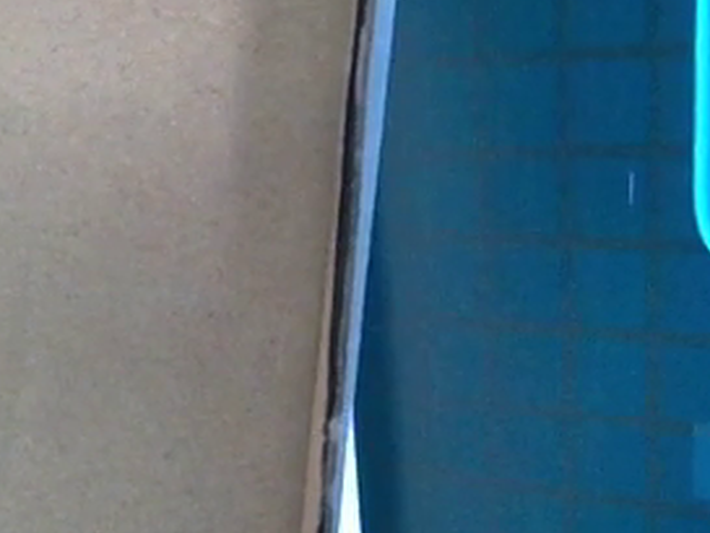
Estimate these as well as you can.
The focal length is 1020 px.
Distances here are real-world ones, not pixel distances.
spatial distance pixel 690,206 to pixel 425,383:
14.1 centimeters
pixel 479,149 camera distance:
42.9 centimeters
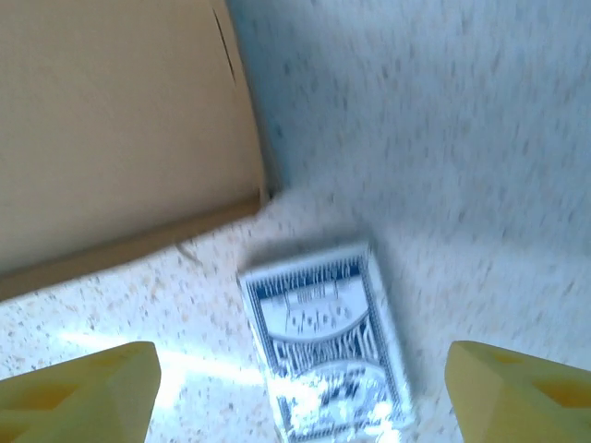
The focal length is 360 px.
spatial distance pixel 130,125 to pixel 473,320:
19.8 centimeters
pixel 551,226 camera distance:
17.4 centimeters
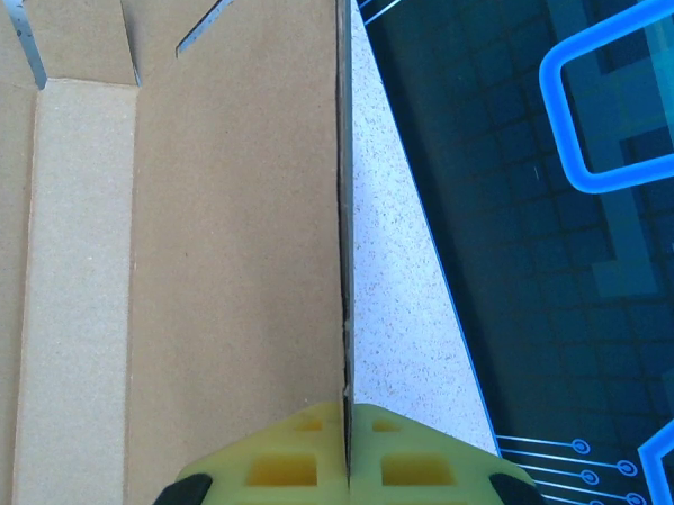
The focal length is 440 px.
spatial distance pixel 551,477 to pixel 603,170:
34.6 centimeters
pixel 603,170 camera distance:
37.4 centimeters
